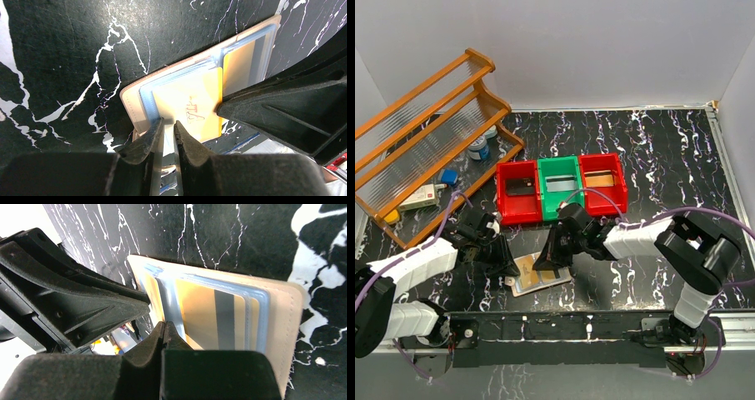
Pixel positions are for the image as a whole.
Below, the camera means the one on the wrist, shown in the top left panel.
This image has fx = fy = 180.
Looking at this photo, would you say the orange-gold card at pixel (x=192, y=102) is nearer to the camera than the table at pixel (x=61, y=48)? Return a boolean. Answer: False
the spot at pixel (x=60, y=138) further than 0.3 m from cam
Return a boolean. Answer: False
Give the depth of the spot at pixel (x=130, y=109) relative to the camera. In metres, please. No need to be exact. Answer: It's 0.13 m away.
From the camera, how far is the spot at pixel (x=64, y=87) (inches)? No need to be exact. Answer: Roughly 4 in from the viewpoint.
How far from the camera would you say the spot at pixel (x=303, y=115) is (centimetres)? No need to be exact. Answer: Approximately 13 cm.
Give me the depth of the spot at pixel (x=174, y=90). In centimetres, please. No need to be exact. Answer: About 13 cm from the camera.
